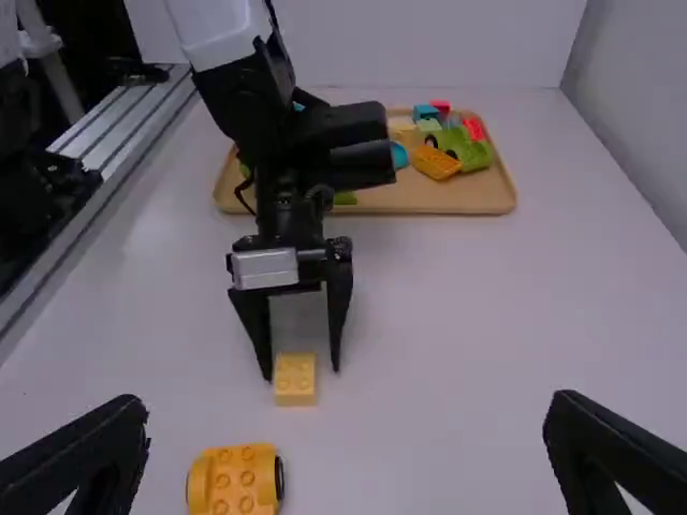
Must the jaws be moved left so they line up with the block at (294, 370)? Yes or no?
yes
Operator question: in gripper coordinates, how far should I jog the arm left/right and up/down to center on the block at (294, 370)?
0.042 m left / 0.151 m down
